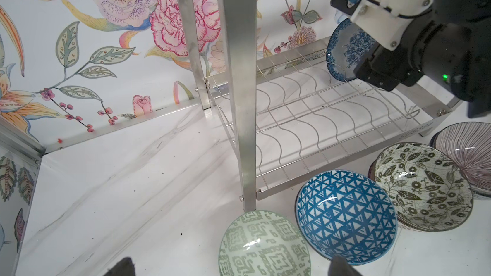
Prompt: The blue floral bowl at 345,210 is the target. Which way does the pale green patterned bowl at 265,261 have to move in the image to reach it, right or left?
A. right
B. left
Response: A

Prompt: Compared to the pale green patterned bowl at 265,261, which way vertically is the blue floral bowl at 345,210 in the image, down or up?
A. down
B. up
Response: B

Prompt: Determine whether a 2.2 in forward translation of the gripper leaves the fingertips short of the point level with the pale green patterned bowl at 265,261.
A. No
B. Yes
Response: B

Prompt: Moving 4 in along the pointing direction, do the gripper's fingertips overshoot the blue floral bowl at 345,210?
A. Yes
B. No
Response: B

